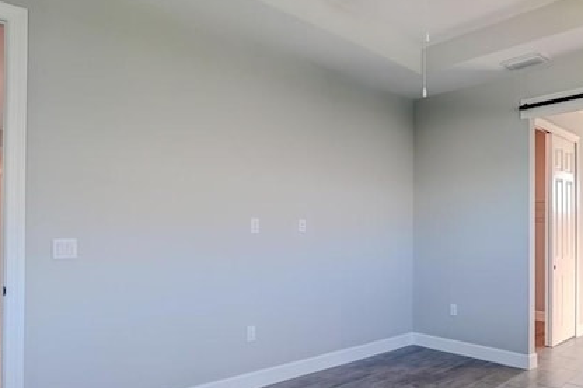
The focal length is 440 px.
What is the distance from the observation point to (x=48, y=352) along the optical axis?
286 centimetres

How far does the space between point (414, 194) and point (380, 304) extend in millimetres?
1358

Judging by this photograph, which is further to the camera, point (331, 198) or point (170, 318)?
point (331, 198)

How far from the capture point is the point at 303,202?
412 cm

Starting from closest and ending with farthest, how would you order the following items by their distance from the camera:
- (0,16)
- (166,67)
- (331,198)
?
(0,16), (166,67), (331,198)

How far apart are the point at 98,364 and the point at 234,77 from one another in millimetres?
2322

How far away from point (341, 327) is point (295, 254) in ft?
3.13

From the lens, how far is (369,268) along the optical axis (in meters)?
4.61

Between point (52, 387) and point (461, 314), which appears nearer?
point (52, 387)

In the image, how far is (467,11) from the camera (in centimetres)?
350

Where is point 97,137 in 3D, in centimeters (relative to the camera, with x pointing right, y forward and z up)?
(-124, 312, 35)

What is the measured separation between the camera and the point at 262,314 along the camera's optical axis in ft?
12.4

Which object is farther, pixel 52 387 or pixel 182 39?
pixel 182 39

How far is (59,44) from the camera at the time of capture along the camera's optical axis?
119 inches

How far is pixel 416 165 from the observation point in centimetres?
509

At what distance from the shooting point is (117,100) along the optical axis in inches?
126

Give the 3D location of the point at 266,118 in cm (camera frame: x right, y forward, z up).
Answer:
(-19, 393, 64)

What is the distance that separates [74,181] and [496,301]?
376cm

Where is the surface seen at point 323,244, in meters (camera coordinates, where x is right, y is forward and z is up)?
(0.32, 4.24, -0.49)

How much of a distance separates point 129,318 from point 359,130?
2783mm

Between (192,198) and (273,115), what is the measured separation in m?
1.05

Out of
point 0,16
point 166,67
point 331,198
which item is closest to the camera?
point 0,16

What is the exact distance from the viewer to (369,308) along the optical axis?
458 cm
